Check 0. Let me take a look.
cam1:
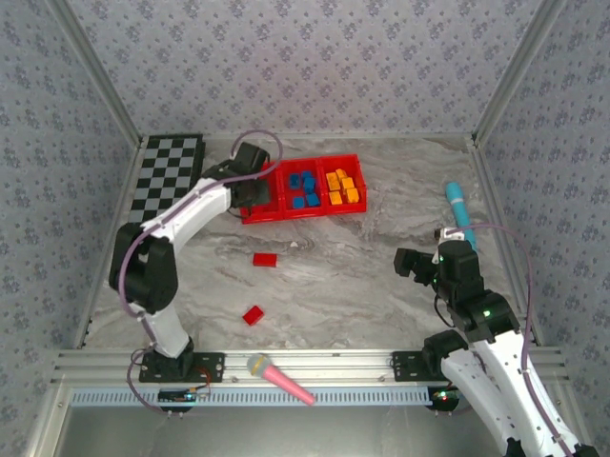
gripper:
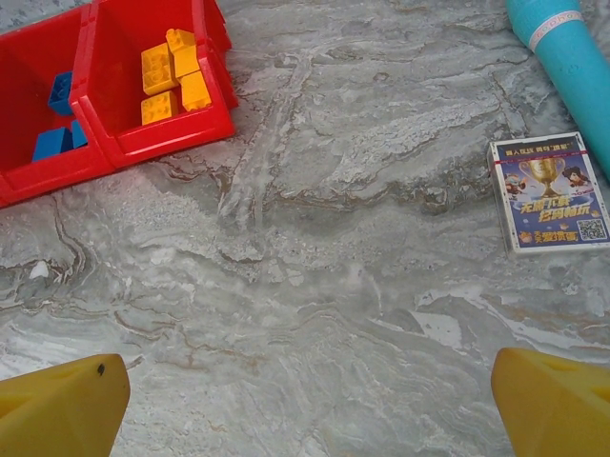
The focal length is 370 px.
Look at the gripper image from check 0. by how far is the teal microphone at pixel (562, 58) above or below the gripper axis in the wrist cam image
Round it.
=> 7 cm up
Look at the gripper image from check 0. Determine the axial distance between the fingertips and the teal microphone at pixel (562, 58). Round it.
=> approx. 24 cm
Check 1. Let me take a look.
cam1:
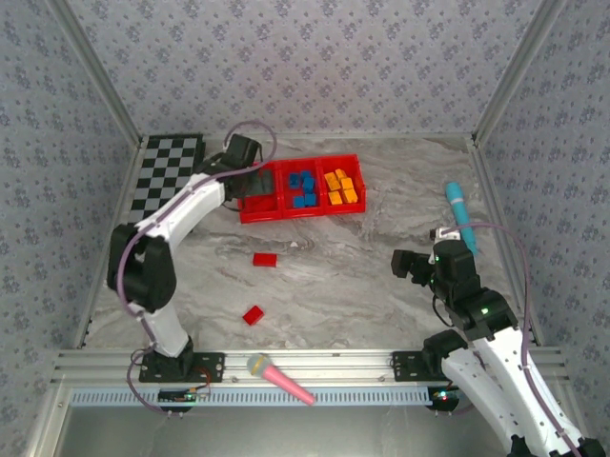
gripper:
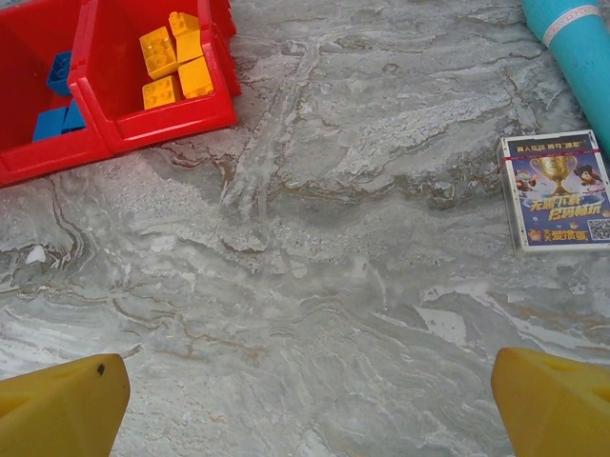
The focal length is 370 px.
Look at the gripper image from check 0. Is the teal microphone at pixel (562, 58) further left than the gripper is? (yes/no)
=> no
